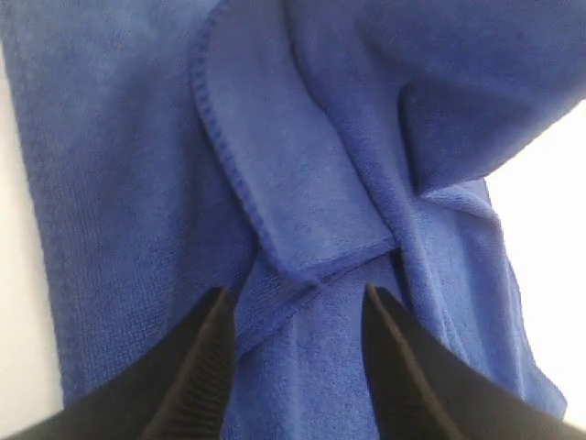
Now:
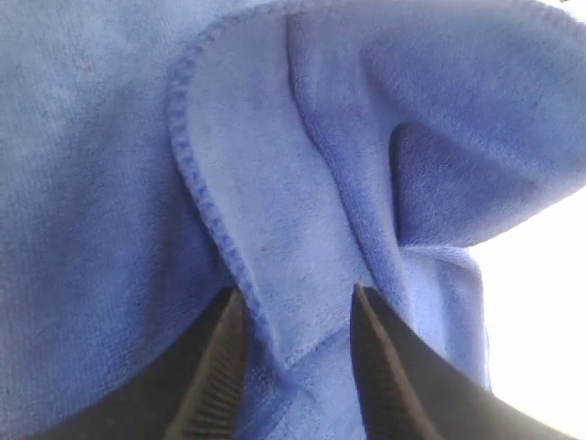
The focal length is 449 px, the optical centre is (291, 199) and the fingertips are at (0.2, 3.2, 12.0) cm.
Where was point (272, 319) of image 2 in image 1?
[285, 239]
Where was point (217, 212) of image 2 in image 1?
[235, 162]
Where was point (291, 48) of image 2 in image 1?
[290, 24]
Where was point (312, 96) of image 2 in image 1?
[312, 63]
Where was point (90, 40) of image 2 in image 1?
[123, 28]
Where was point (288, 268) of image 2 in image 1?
[299, 202]
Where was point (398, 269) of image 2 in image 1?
[404, 207]
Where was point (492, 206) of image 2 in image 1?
[495, 137]
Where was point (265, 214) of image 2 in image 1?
[276, 161]
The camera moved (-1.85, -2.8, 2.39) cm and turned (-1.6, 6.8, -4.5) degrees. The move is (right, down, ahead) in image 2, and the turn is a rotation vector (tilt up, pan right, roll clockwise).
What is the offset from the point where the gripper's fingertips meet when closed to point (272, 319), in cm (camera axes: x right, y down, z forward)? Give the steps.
Match in image 1: (285, 239)
Lens distortion: small
With the camera's turn undone = (285, 239) rotated by (1.6, -6.8, 4.5) degrees = (229, 224)
Shift in y = 224 - 319 = -95 px
Pixels from centre = 224 - 199 = 25 px
Depth = (focal length · move down - pixels from centre · move ahead) / shift = (449 · (-2.8) - 25 · 2.39) / (-95) = (-1257.2 - 59.75) / (-95) = -1316.95 / (-95) = 13.9 cm
Right of the camera = (x - centre x) · depth / focal length = (272 - 291) · 13.9 / 449 = -0.6 cm
Down from the camera = (y - centre y) · depth / focal length = (319 - 199) · 13.9 / 449 = 3.7 cm
Offset = (right, down, depth) - fingertips = (-0.6, 3.7, 13.9) - (0.2, 3.2, 12.0) = (-0.8, 0.5, 1.9) cm
Between the fingers? no
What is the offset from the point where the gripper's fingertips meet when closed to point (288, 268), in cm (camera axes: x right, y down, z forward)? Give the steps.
Match in image 1: (299, 202)
Lens distortion: small
With the camera's turn undone = (299, 202) rotated by (1.6, -6.8, 4.5) degrees = (246, 188)
Shift in y = 188 - 268 = -80 px
Pixels from centre = 188 - 199 = -11 px
Depth = (focal length · move down - pixels from centre · move ahead) / shift = (449 · (-2.8) - (-11) · 2.39) / (-80) = (-1257.2 - (-26.29)) / (-80) = -1230.91 / (-80) = 15.4 cm
Right of the camera = (x - centre x) · depth / focal length = (288 - 291) · 15.4 / 449 = -0.1 cm
Down from the camera = (y - centre y) · depth / focal length = (268 - 199) · 15.4 / 449 = 2.4 cm
Offset = (right, down, depth) - fingertips = (-0.1, 2.4, 15.4) - (0.2, 3.2, 12.0) = (-0.3, -0.8, 3.4) cm
Between the fingers? no
